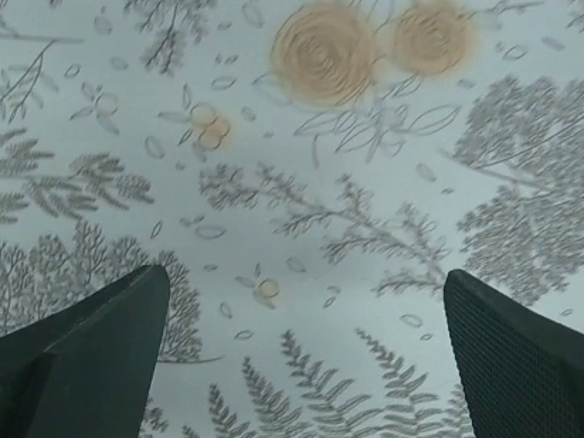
- the surface at <179, 369> distance from lens: 22 cm
- distance camera to the surface at <428, 75>: 21 cm
- true distance the surface at <41, 141> to the surface at <267, 139>: 9 cm
- the surface at <267, 139> z distance from camera: 21 cm
- nearer of the surface at <360, 247> and the surface at <17, 396>: The surface at <17, 396>
- distance camera to the surface at <41, 141>: 21 cm
